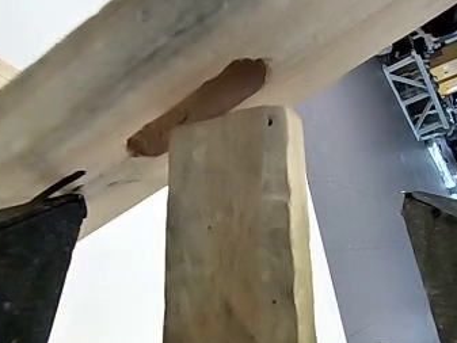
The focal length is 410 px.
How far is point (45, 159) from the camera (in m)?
0.09
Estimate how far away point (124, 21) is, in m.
0.08
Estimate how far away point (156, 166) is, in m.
0.10
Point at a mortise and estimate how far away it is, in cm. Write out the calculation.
Location: (240, 80)
Endpoints: (136, 156), (265, 61)
Span in pixels = √((265 − 136)² + (156 − 61)²) = 160 px
Real span ≈ 3.7 cm
Distance = focal length × real span / span in pixels = 410 × 3.7 / 160 = 9.5 cm
